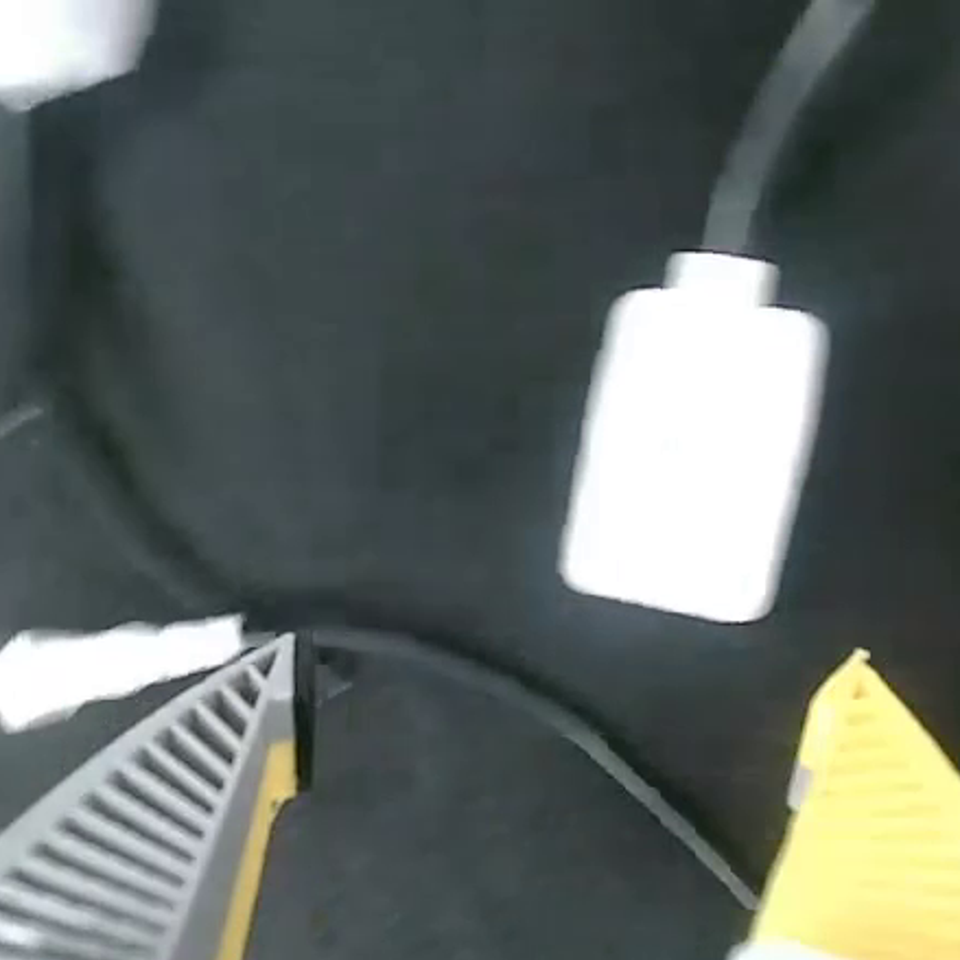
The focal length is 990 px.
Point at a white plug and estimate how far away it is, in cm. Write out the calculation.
Pixel: (709, 372)
Edges: (660, 607), (736, 256)
Span in pixels = √((736 − 660)² + (607 − 256)²) = 359 px
Physical span ≈ 5.6 cm
Distance = focal length × physical span / span in pixels = 990 × 5.6 / 359 = 15.4 cm
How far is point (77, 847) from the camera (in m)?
0.09
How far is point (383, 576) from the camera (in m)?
0.18
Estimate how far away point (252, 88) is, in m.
0.18
